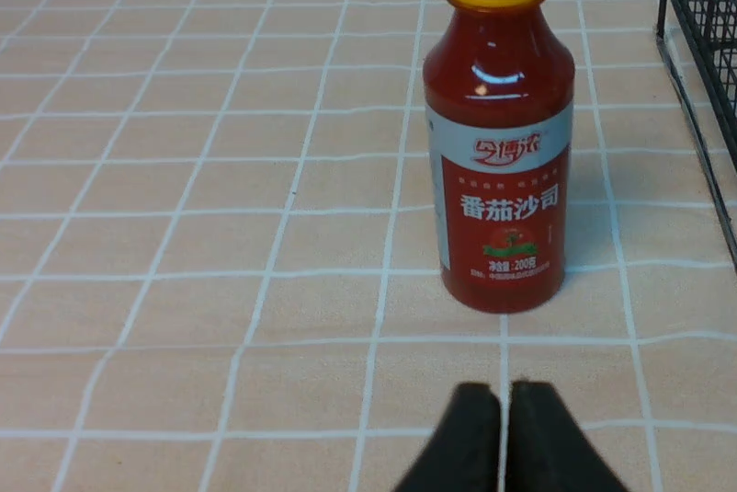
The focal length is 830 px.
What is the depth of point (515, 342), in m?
0.307
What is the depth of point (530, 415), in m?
0.103
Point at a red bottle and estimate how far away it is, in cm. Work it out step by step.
Position in the image: (497, 71)
Endpoints: (426, 103), (572, 103)
Apparent span = 572 - 426 = 146 px
Real span ≈ 4.7 cm
Depth = focal length * real span / apparent span = 830 * 4.7 / 146 = 26.7 cm
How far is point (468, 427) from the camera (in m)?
0.099
